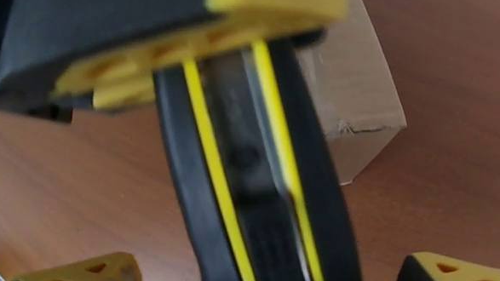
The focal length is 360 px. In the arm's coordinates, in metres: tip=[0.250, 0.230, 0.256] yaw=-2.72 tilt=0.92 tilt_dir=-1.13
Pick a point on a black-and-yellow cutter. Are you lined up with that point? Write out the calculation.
Black-and-yellow cutter: at (255, 187)
Going straight down, the gripper lands at: (284, 268)
Offset right in the image ≈ -0.004 m
Offset up in the image ≈ 0.017 m
Image right, in the arm's axes = (cos(yaw), sin(yaw)) = (cos(-2.72), sin(-2.72)) = (-0.912, -0.409)
Image up, in the arm's axes = (-sin(yaw), cos(yaw)) = (0.409, -0.912)
Move = offset right · image right + offset up · image up = -0.004 · (-0.912, -0.409) + 0.017 · (0.409, -0.912) = (0.011, -0.014) m
New position = tip + move = (0.250, 0.230) + (0.011, -0.014) = (0.261, 0.216) m
Distance to move = √(0.011² + (-0.014)²) = 0.018 m
Lined up (within 0.02 m)? 0.018 < 0.02, so yes
